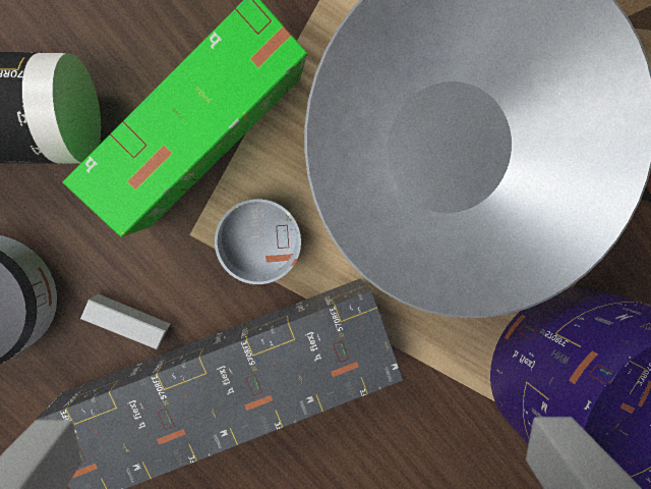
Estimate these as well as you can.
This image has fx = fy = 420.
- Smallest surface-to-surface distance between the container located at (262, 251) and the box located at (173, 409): 0.027 meters
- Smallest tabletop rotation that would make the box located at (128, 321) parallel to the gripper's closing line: 26 deg
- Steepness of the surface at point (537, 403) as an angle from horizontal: 89 deg
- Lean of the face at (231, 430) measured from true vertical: 90 deg
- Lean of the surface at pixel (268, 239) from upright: 90 deg
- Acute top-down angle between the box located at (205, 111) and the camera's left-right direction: 43 deg
